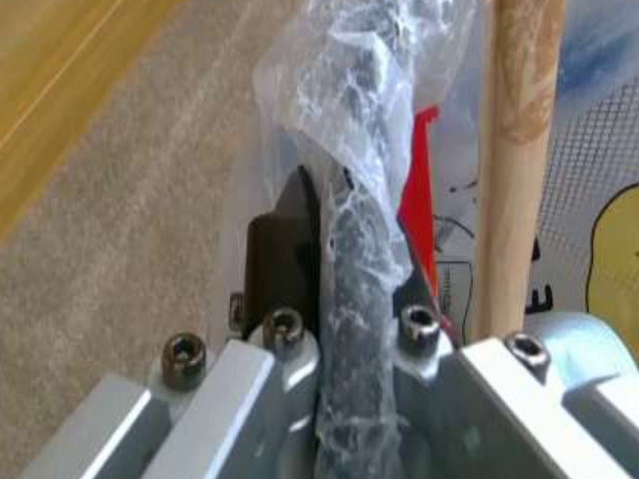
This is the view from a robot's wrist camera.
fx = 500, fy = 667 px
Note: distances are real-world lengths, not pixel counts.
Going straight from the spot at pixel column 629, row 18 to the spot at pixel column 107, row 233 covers 49 centimetres.
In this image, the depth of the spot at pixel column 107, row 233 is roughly 53 centimetres.
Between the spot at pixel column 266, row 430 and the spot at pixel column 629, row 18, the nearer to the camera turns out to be the spot at pixel column 266, row 430.
